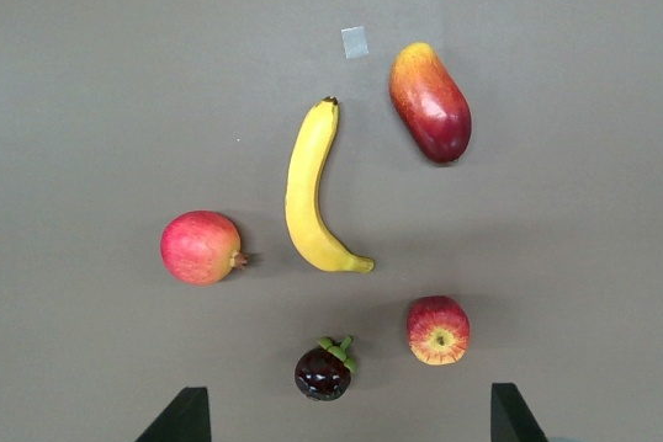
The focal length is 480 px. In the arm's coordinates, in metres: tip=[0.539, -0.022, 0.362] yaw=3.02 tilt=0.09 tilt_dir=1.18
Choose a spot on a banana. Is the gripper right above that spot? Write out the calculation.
Banana: pixel (314, 241)
Spot straight below the gripper: (382, 213)
Error right in the picture ≈ -0.070 m
Error up in the picture ≈ -0.023 m
Picture right, in the arm's axes = (cos(yaw), sin(yaw)) = (cos(3.02), sin(3.02)) = (-0.993, 0.121)
Picture up, in the arm's axes = (-sin(yaw), cos(yaw)) = (-0.121, -0.993)
Move = error right * picture right + error up * picture up = -0.070 * (-0.993, 0.121) + (-0.023) * (-0.121, -0.993) = (0.072, 0.014) m
Target = tip + move = (0.539, -0.022) + (0.072, 0.014) = (0.611, -0.008) m
Length of the move = sqrt(0.072^2 + 0.014^2) = 0.073 m
Lined up (within 0.02 m)? 0.073 >= 0.02, so no
